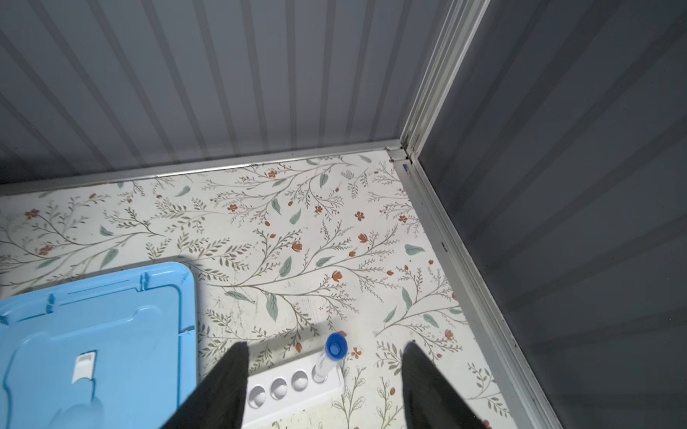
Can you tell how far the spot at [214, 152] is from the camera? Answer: about 47.9 cm
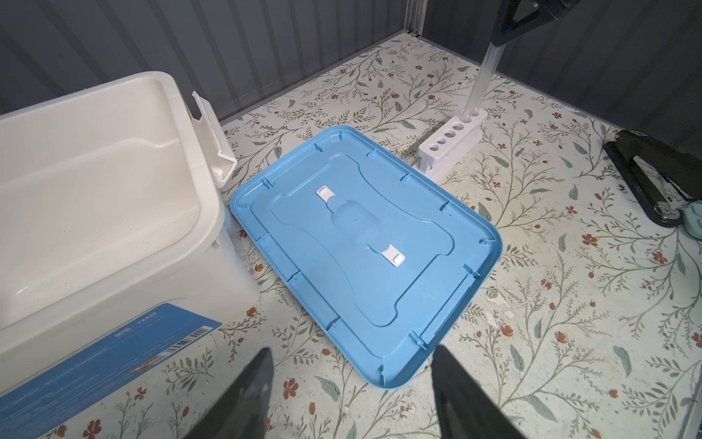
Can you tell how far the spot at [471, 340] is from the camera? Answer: about 27.6 cm
